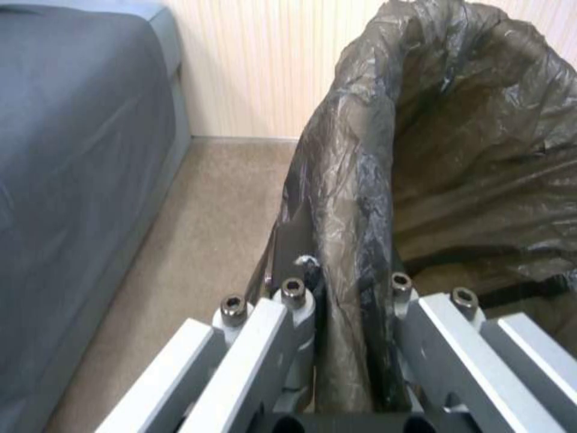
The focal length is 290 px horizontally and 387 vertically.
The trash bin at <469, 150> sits 20.0 centimetres from the camera.
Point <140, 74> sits 54.5 centimetres from the camera.
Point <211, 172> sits 78.5 centimetres from the camera.
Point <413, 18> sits 14.4 centimetres from the camera.
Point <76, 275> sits 40.1 centimetres from the camera.
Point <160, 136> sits 61.7 centimetres from the camera.
